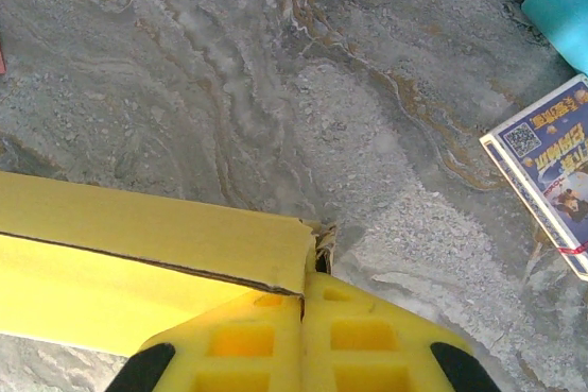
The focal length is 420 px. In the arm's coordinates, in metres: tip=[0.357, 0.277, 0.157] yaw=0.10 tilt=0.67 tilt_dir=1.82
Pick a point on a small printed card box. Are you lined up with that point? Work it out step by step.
Small printed card box: pixel (572, 174)
Spot straight below the gripper: (331, 261)
Gap right in the picture ≈ 0.123 m
Gap up in the picture ≈ 0.041 m
Picture right, in the arm's axes = (cos(yaw), sin(yaw)) = (cos(0.10), sin(0.10)) = (0.995, 0.100)
Picture up, in the arm's axes = (-sin(yaw), cos(yaw)) = (-0.100, 0.995)
Move = gap right × picture right + gap up × picture up = 0.123 × (0.995, 0.100) + 0.041 × (-0.100, 0.995) = (0.118, 0.053) m
New position = tip + move = (0.357, 0.277) + (0.118, 0.053) = (0.475, 0.330) m
Length of the move = √(0.118² + 0.053²) = 0.129 m
Lined up (within 0.02 m)? 0.129 ≥ 0.02, so no
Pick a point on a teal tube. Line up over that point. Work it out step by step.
Teal tube: pixel (577, 14)
Spot straight below the gripper: (331, 261)
Gap right in the picture ≈ 0.132 m
Gap up in the picture ≈ 0.120 m
Picture right, in the arm's axes = (cos(yaw), sin(yaw)) = (cos(0.10), sin(0.10)) = (0.995, 0.100)
Picture up, in the arm's axes = (-sin(yaw), cos(yaw)) = (-0.100, 0.995)
Move = gap right × picture right + gap up × picture up = 0.132 × (0.995, 0.100) + 0.120 × (-0.100, 0.995) = (0.119, 0.133) m
New position = tip + move = (0.357, 0.277) + (0.119, 0.133) = (0.476, 0.410) m
Length of the move = √(0.119² + 0.133²) = 0.178 m
Lined up already (within 0.02 m)? 0.178 ≥ 0.02, so no
